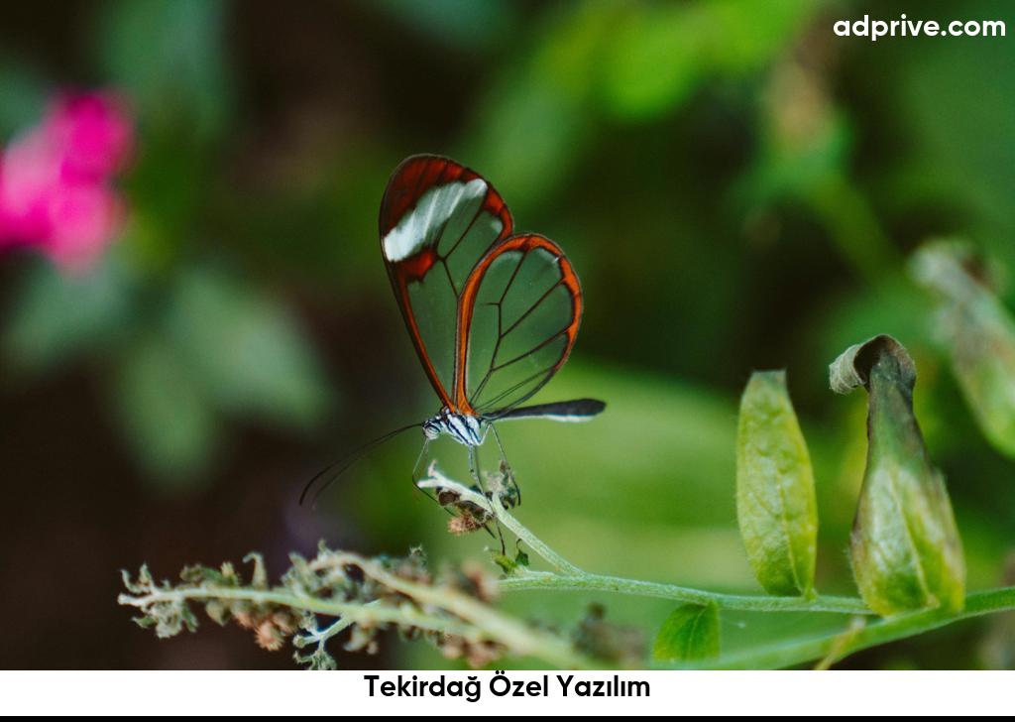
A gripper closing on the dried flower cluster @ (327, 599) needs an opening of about 1.1 cm.
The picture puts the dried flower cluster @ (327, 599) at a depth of 15.9 cm.
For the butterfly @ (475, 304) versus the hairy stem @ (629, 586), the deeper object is the butterfly.
